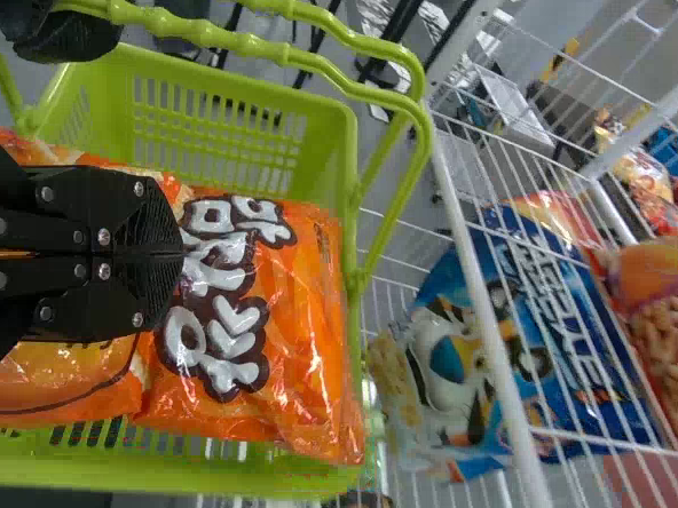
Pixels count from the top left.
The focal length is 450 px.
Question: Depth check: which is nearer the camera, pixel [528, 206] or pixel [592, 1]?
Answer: Pixel [528, 206].

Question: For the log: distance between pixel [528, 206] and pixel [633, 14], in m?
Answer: 1.57 m.

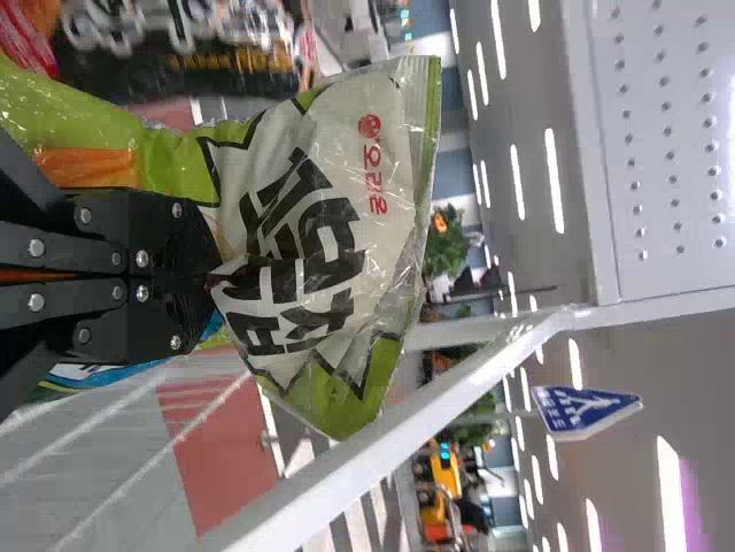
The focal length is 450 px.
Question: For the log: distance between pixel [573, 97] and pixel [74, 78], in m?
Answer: 0.32 m.

